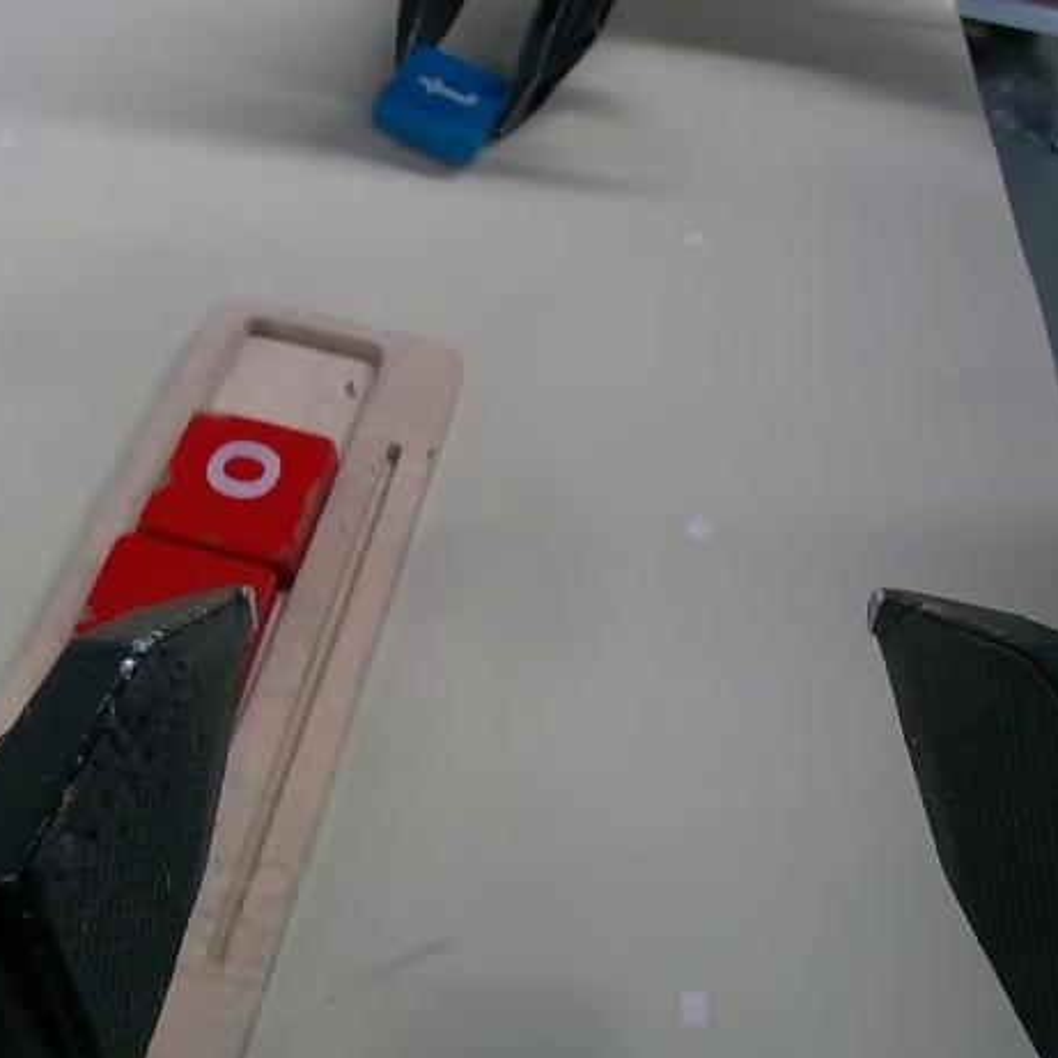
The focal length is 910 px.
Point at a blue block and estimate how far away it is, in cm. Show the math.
Position in the image: (439, 104)
Edge pixels: (393, 81), (491, 130)
Span in pixels = √((491 − 393)² + (130 − 81)²) = 110 px
Actual span ≈ 3.1 cm
Distance = focal length × actual span / span in pixels = 910 × 3.1 / 110 = 25.6 cm
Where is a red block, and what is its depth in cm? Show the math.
Position in the image: (244, 492)
Edge pixels: (171, 461), (318, 515)
Span in pixels = √((318 − 171)² + (515 − 461)²) = 157 px
Actual span ≈ 3.1 cm
Distance = focal length × actual span / span in pixels = 910 × 3.1 / 157 = 18.0 cm
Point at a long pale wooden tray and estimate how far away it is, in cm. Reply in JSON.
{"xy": [377, 391], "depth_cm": 20.1}
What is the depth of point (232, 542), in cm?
16.9
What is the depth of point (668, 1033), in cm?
14.0
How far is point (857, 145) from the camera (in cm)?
27.5
